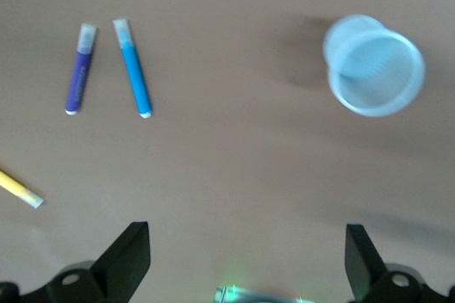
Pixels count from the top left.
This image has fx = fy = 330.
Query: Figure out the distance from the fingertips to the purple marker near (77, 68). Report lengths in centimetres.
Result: 38
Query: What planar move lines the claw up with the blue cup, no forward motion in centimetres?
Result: right: 14, up: 9
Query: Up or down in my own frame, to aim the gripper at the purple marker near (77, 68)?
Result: up
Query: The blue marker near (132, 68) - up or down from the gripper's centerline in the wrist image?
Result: up
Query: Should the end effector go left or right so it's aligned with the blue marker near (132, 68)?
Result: left
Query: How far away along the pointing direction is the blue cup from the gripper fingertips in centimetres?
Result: 27
